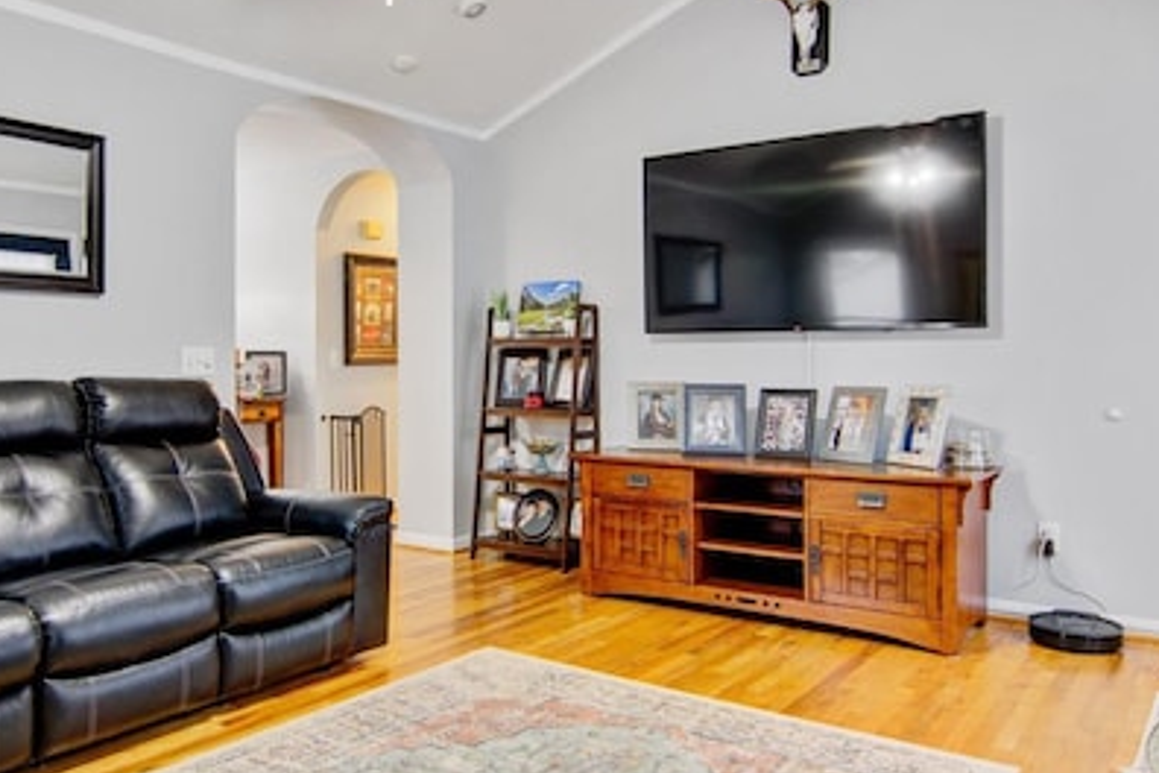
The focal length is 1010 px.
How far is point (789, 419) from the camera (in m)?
4.668
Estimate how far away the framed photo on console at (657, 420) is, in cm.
508.2
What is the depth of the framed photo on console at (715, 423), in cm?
484.8
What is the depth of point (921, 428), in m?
4.250
